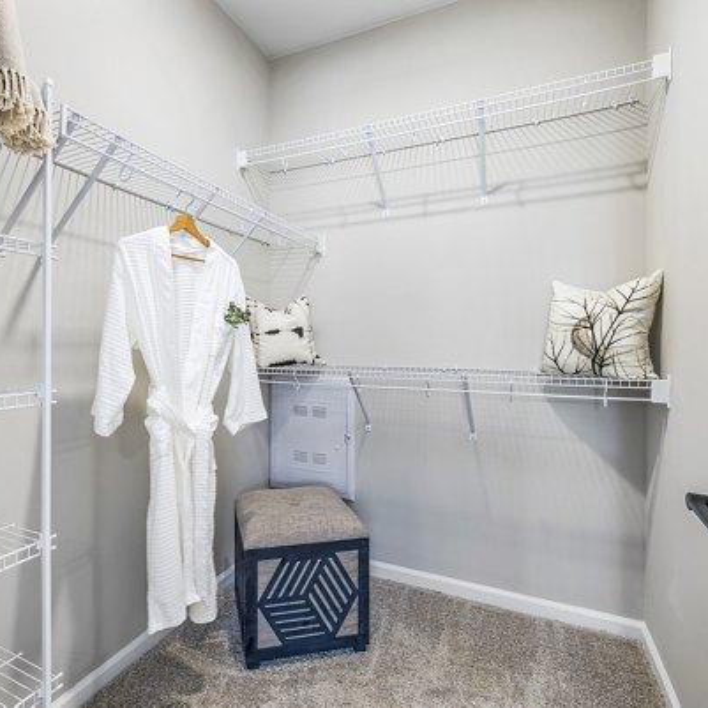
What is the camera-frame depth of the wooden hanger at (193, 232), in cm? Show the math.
Edge pixels: (187, 213), (187, 260)
Real size parallel to the image plane ≈ 16.5 cm
Size in pixels = 260 - 213 = 47 px
Focal length ≈ 450 px
Depth = focal length × real size / size in pixels = 450 × 16.5 / 47 = 158.0 cm
